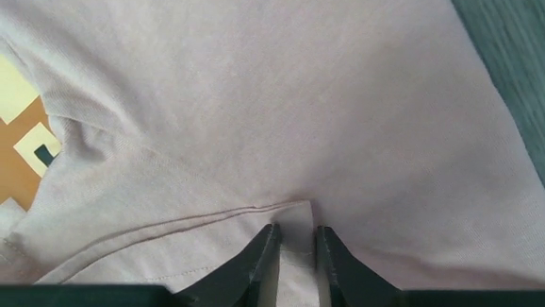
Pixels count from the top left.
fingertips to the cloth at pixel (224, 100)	5.9 cm.
